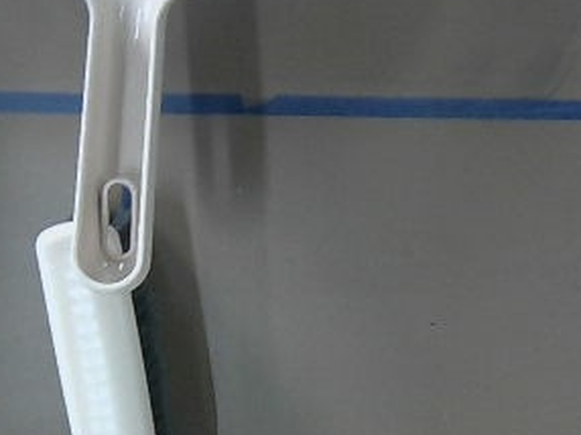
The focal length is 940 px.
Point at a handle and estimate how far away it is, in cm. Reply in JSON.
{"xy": [124, 47], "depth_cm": 38.6}
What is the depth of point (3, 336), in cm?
47.9
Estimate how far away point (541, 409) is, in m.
0.495
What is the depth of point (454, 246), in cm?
47.5
